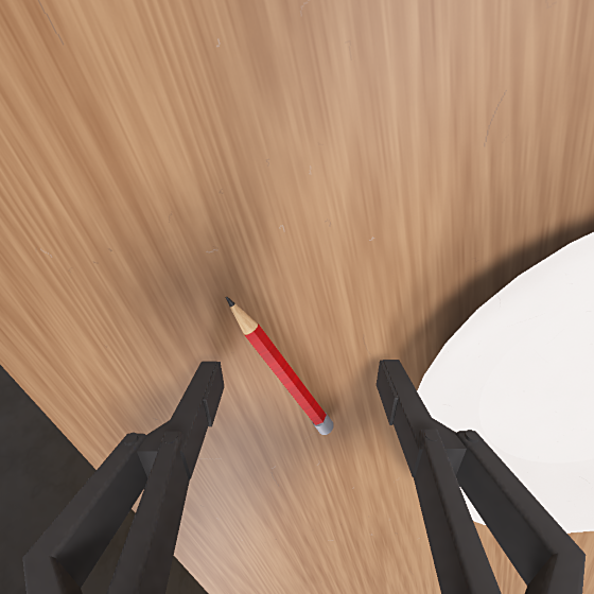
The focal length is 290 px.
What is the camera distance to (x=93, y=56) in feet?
0.333

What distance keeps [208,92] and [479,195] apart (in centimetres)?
11.5

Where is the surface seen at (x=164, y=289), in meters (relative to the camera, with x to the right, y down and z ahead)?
(-0.065, -0.004, 0.141)

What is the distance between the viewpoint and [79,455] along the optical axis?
0.383 metres

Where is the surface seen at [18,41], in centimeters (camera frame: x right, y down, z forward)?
(-9.7, -8.9, 10.0)

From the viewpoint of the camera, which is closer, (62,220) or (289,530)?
(62,220)

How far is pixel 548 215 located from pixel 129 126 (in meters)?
0.176

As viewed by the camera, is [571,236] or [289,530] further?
[289,530]

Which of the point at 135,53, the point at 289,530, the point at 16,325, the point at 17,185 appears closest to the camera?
the point at 135,53

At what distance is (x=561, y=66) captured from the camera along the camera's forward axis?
0.100 metres

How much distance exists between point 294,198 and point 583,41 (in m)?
0.111

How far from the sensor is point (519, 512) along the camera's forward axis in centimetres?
8.5

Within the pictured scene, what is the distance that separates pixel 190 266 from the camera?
0.136 meters

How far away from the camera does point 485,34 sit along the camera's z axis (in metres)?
0.097

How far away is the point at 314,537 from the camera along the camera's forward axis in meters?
0.242

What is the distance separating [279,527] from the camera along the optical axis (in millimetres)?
236

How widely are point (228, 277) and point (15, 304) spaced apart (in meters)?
0.113

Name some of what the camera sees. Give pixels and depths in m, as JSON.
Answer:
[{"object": "pencil", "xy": [281, 369], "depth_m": 0.150}]
